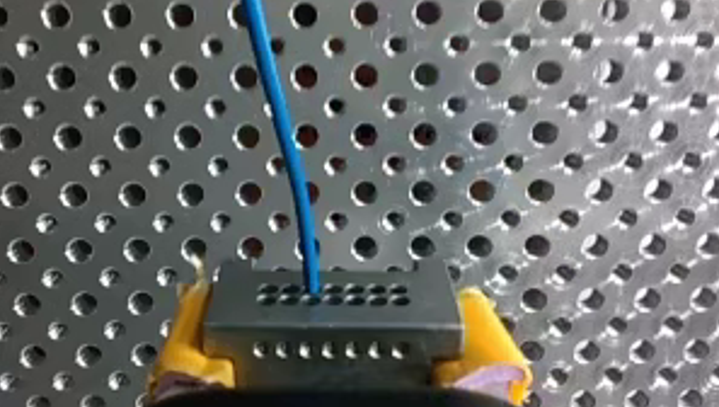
Checking: how far is the grey connector seen at (332, 320) from my camera right now? (Unit: centimetres) Round it. Format: JSON
=> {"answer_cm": 11}
Checking: how far is the spot at pixel (265, 374) from my camera right now? (Unit: centimetres) Round it. Format: JSON
=> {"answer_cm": 12}
Checking: how far is the spot at pixel (265, 391) from my camera right now? (Unit: centimetres) Round it. Format: JSON
=> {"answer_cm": 8}
Checking: how far is the spot at pixel (577, 391) from my camera right now? (Unit: centimetres) Round it. Format: JSON
=> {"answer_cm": 27}
Checking: how far is the spot at pixel (490, 383) from my camera right now? (Unit: centimetres) Round it. Format: JSON
=> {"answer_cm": 12}
